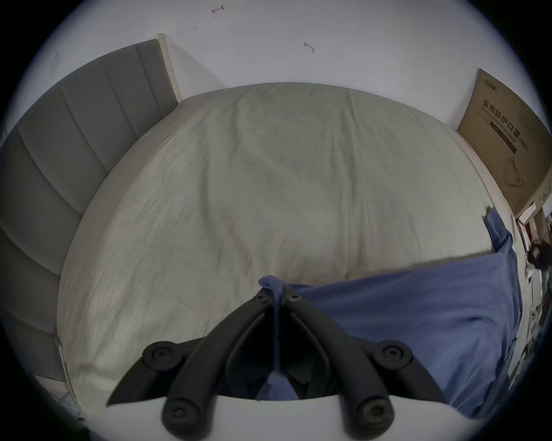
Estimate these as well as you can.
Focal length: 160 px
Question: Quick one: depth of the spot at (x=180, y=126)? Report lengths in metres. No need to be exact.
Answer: 0.33 m

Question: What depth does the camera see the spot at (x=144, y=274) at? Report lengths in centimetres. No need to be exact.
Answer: 14 cm

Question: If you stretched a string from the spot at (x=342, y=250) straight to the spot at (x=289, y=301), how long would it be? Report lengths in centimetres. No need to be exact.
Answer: 9 cm

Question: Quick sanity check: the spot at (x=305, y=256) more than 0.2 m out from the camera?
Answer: No

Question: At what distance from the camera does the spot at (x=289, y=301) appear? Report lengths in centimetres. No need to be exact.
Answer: 8 cm

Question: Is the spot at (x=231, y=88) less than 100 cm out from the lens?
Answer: Yes

